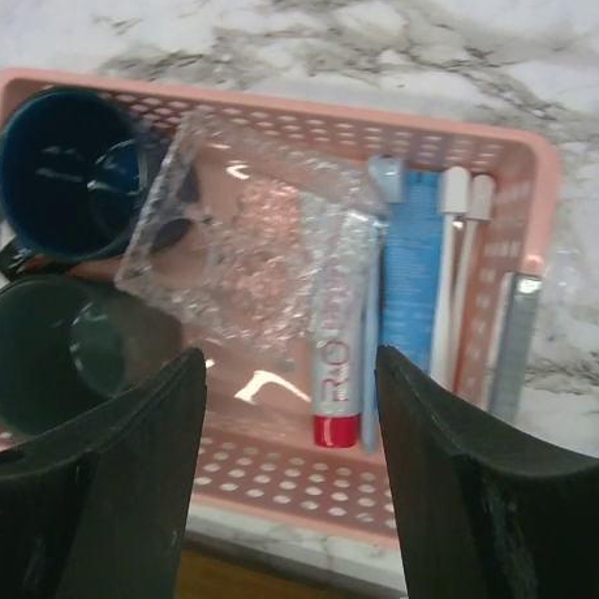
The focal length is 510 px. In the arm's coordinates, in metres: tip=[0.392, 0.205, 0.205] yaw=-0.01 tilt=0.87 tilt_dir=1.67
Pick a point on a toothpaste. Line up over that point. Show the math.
Toothpaste: pixel (336, 361)
Going straight down, the gripper lands at: (338, 320)
Error right in the image ~ -0.002 m
Error up in the image ~ -0.024 m
Image right, in the arm's axes = (cos(yaw), sin(yaw)) = (cos(-0.01), sin(-0.01)) = (1.000, -0.010)
Image up, in the arm's axes = (-sin(yaw), cos(yaw)) = (0.010, 1.000)
Move = error right * image right + error up * image up = -0.002 * (1.000, -0.010) + (-0.024) * (0.010, 1.000) = (-0.002, -0.024) m
Target = tip + move = (0.392, 0.205) + (-0.002, -0.024) = (0.390, 0.181) m
Length of the move = sqrt((-0.002)**2 + (-0.024)**2) = 0.024 m
Lined up before the move (within 0.02 m)? 0.024 >= 0.02, so no
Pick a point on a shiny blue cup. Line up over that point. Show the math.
Shiny blue cup: pixel (78, 163)
Going straight down, the gripper lands at: (338, 320)
Error right in the image ~ -0.158 m
Error up in the image ~ 0.099 m
Image right, in the arm's axes = (cos(yaw), sin(yaw)) = (cos(-0.01), sin(-0.01)) = (1.000, -0.010)
Image up, in the arm's axes = (-sin(yaw), cos(yaw)) = (0.010, 1.000)
Move = error right * image right + error up * image up = -0.158 * (1.000, -0.010) + 0.099 * (0.010, 1.000) = (-0.157, 0.101) m
Target = tip + move = (0.392, 0.205) + (-0.157, 0.101) = (0.235, 0.306) m
Length of the move = sqrt((-0.157)**2 + 0.101**2) = 0.187 m
Lined up before the move (within 0.02 m)? 0.187 >= 0.02, so no
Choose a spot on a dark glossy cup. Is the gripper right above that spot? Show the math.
Dark glossy cup: pixel (61, 344)
Going straight down, the gripper lands at: (338, 320)
Error right in the image ~ -0.186 m
Error up in the image ~ -0.015 m
Image right, in the arm's axes = (cos(yaw), sin(yaw)) = (cos(-0.01), sin(-0.01)) = (1.000, -0.010)
Image up, in the arm's axes = (-sin(yaw), cos(yaw)) = (0.010, 1.000)
Move = error right * image right + error up * image up = -0.186 * (1.000, -0.010) + (-0.015) * (0.010, 1.000) = (-0.186, -0.013) m
Target = tip + move = (0.392, 0.205) + (-0.186, -0.013) = (0.206, 0.192) m
Length of the move = sqrt((-0.186)**2 + (-0.013)**2) = 0.186 m
Lined up (within 0.02 m)? 0.186 >= 0.02, so no
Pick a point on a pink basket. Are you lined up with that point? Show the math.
Pink basket: pixel (261, 468)
Going straight down, the gripper lands at: (338, 320)
Error right in the image ~ -0.048 m
Error up in the image ~ -0.088 m
Image right, in the arm's axes = (cos(yaw), sin(yaw)) = (cos(-0.01), sin(-0.01)) = (1.000, -0.010)
Image up, in the arm's axes = (-sin(yaw), cos(yaw)) = (0.010, 1.000)
Move = error right * image right + error up * image up = -0.048 * (1.000, -0.010) + (-0.088) * (0.010, 1.000) = (-0.049, -0.088) m
Target = tip + move = (0.392, 0.205) + (-0.049, -0.088) = (0.343, 0.117) m
Length of the move = sqrt((-0.049)**2 + (-0.088)**2) = 0.101 m
Lined up (within 0.02 m)? 0.101 >= 0.02, so no
